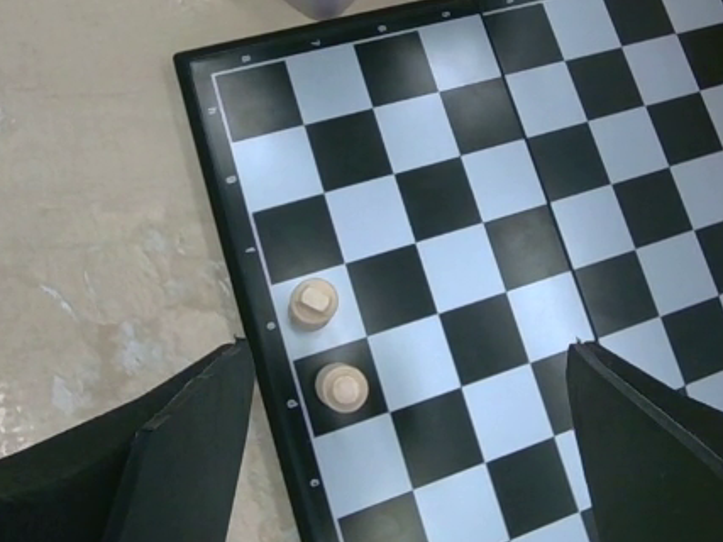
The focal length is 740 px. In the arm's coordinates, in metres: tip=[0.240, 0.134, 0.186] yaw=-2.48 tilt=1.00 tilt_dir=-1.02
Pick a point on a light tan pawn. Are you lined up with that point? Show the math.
Light tan pawn: at (342, 387)
Going straight down, the gripper lands at: (342, 361)
Gap right in the picture ≈ 0.001 m
Gap up in the picture ≈ -0.011 m
Picture right, in the arm's axes = (cos(yaw), sin(yaw)) = (cos(-2.48), sin(-2.48)) = (-0.789, -0.614)
Picture up, in the arm's axes = (-sin(yaw), cos(yaw)) = (0.614, -0.789)
Move = gap right × picture right + gap up × picture up = 0.001 × (-0.789, -0.614) + (-0.011) × (0.614, -0.789) = (-0.008, 0.008) m
Goal = tip + move = (0.240, 0.134) + (-0.008, 0.008) = (0.232, 0.142) m
Length of the move = √((-0.008)² + 0.008²) = 0.011 m
Lined up (within 0.02 m)? 0.011 < 0.02, so yes
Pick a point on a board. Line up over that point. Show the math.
Board: at (507, 154)
Going straight down, the gripper lands at: (342, 361)
Gap right in the picture ≈ 0.074 m
Gap up in the picture ≈ 0.090 m
Picture right, in the arm's axes = (cos(yaw), sin(yaw)) = (cos(-2.48), sin(-2.48)) = (-0.789, -0.614)
Picture up, in the arm's axes = (-sin(yaw), cos(yaw)) = (0.614, -0.789)
Move = gap right × picture right + gap up × picture up = 0.074 × (-0.789, -0.614) + 0.090 × (0.614, -0.789) = (-0.003, -0.116) m
Goal = tip + move = (0.240, 0.134) + (-0.003, -0.116) = (0.237, 0.018) m
Length of the move = √((-0.003)² + (-0.116)²) = 0.116 m
Already lined up (within 0.02 m)? 0.116 ≥ 0.02, so no
